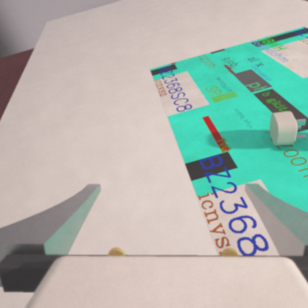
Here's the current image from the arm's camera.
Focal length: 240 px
- Project the fingertip-to-plug at pixel <285, 128> vector onto the approach axis: how long is it in meters? Just the number.
= 0.185
- For alignment with the plug at pixel <285, 128>, what lateral step should the arm take in meters?
= 0.149 to the right
